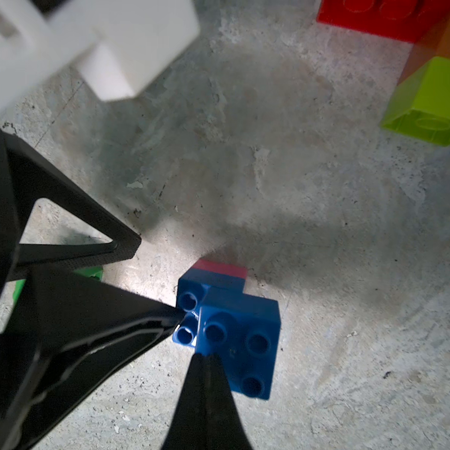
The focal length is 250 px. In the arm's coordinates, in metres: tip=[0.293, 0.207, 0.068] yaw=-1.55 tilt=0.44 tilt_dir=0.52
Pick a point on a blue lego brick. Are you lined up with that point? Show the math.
Blue lego brick: pixel (239, 327)
Spot straight below the gripper: (225, 300)
Error right in the picture ≈ 0.013 m
Error up in the picture ≈ 0.012 m (measured in the arm's xy plane; from this camera angle, the point appears below the landing spot)
Picture right, in the arm's axes = (cos(yaw), sin(yaw)) = (cos(-1.55), sin(-1.55)) = (0.021, -1.000)
Picture up, in the arm's axes = (-sin(yaw), cos(yaw)) = (1.000, 0.021)
Move = error right × picture right + error up × picture up = 0.013 × (0.021, -1.000) + 0.012 × (1.000, 0.021) = (0.012, -0.013) m
New position = tip + move = (0.293, 0.207) + (0.012, -0.013) = (0.305, 0.194) m
Distance to move = √(0.012² + (-0.013)²) = 0.018 m
Lined up (within 0.02 m)? 0.018 < 0.02, so yes
